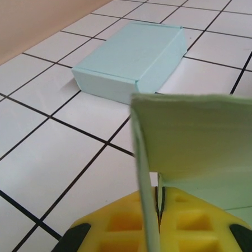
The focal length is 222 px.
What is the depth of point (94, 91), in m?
0.31
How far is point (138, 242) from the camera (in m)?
0.06
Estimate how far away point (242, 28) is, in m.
0.41
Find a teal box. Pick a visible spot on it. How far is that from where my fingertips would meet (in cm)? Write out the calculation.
Where the fingertips would meet: pixel (160, 199), depth ≈ 9.4 cm
Teal box: pixel (133, 58), depth ≈ 29.6 cm
Ahead = object depth - fingertip depth = 29.6 - 9.4 = 20.2 cm
Right of the fingertips ≈ -3.3 cm
Down from the fingertips ≈ -11.4 cm
Total distance = sqrt(ahead^2 + right^2 + down^2) = sqrt(20.2^2 + (-3.3)^2 + (-11.4)^2) = 23.4 cm
